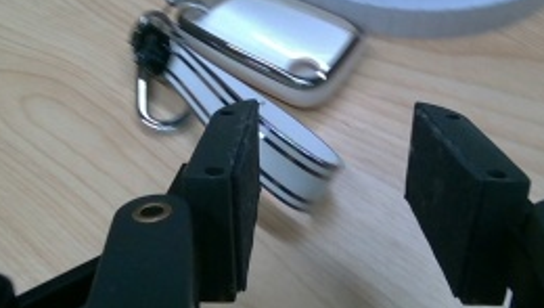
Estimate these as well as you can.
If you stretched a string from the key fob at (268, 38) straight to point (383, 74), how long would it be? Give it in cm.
4.6 cm

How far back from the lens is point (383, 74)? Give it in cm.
17.1 cm

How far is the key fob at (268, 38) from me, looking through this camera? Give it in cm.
16.6 cm

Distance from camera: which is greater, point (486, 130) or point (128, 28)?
point (128, 28)

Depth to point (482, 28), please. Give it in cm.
17.6 cm

